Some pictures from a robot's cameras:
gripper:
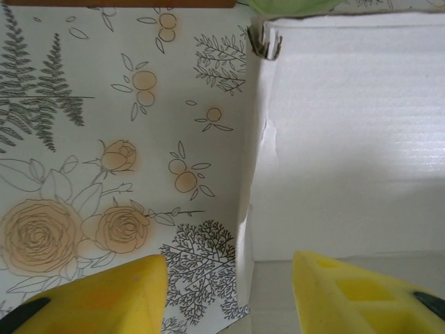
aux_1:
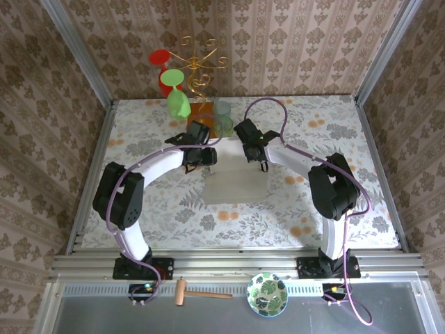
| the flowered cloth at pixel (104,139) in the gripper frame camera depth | 14.7 cm |
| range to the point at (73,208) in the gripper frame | 14.3 cm |
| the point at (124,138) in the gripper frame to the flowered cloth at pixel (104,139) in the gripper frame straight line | 1.0 cm |
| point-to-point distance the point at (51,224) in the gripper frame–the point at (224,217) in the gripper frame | 9.3 cm |
